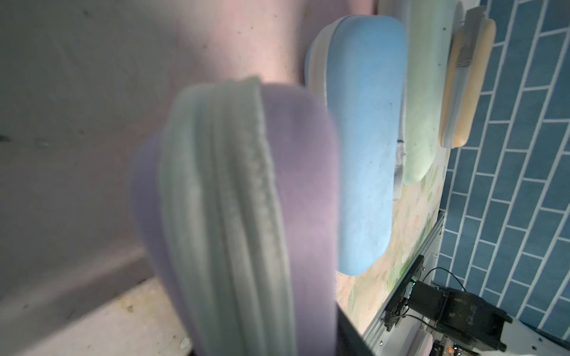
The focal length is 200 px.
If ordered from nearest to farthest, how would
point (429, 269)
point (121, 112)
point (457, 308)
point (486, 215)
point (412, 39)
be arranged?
point (121, 112) < point (412, 39) < point (457, 308) < point (486, 215) < point (429, 269)

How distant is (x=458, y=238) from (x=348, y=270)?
690 millimetres

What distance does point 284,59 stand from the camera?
4.66 inches

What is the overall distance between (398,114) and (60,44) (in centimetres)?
16.8

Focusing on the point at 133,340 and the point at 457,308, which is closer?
the point at 133,340

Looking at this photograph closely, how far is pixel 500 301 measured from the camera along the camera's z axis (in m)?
0.59

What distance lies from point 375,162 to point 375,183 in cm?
1.5

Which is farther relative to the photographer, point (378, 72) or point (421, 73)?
point (421, 73)

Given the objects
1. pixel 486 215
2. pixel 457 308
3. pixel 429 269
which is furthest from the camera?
pixel 429 269

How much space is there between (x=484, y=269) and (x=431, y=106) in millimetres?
705

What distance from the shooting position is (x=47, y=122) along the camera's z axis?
67mm

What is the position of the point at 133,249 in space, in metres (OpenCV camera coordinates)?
(-0.066, 0.025, 0.091)

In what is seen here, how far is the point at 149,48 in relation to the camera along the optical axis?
8.0cm

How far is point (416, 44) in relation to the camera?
0.15 m

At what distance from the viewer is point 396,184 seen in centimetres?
19.4

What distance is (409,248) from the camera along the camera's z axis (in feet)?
1.41

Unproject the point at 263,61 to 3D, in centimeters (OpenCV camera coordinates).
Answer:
(-0.8, -6.7, 11.0)

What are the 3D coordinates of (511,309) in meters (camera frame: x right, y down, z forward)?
(0.686, 0.325, 0.585)

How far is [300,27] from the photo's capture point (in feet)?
0.40

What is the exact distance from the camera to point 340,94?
111mm

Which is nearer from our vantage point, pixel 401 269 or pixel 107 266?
pixel 107 266

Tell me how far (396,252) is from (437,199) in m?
0.25

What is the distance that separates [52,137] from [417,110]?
0.22m
